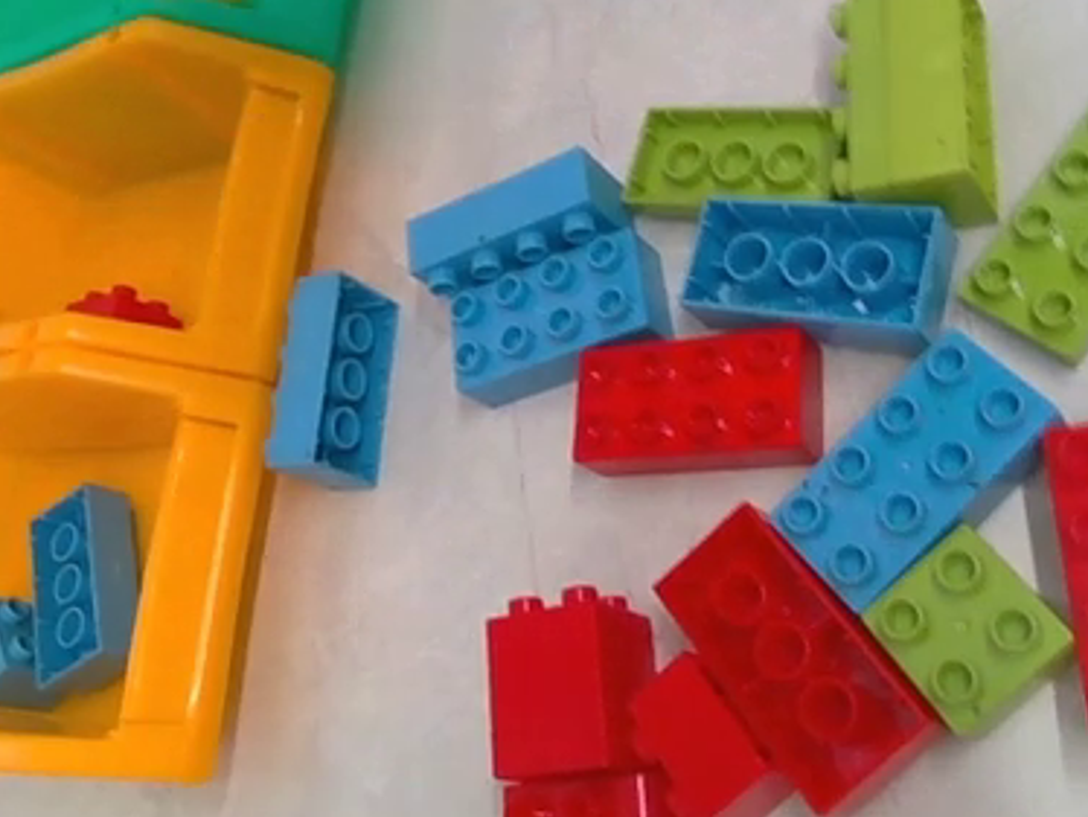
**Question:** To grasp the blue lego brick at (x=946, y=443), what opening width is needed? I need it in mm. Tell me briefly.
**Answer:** Something like 31 mm.

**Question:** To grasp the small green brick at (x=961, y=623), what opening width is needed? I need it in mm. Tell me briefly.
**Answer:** Something like 33 mm.

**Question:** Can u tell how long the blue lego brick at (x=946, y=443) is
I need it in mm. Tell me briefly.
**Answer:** It comes to about 62 mm.

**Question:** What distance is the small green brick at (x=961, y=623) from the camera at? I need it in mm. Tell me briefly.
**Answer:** Depth: 241 mm.

